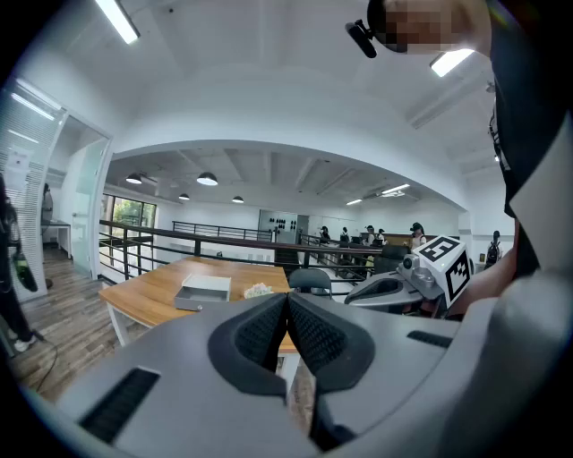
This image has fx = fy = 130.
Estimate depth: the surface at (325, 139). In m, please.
around 1.704 metres

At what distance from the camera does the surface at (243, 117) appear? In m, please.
around 1.550 metres

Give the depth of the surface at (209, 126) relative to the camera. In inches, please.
around 58.1 inches

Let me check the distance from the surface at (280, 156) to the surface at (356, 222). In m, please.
around 4.747 metres

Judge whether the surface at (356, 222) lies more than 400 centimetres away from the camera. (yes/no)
yes

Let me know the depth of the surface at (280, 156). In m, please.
around 4.837 metres

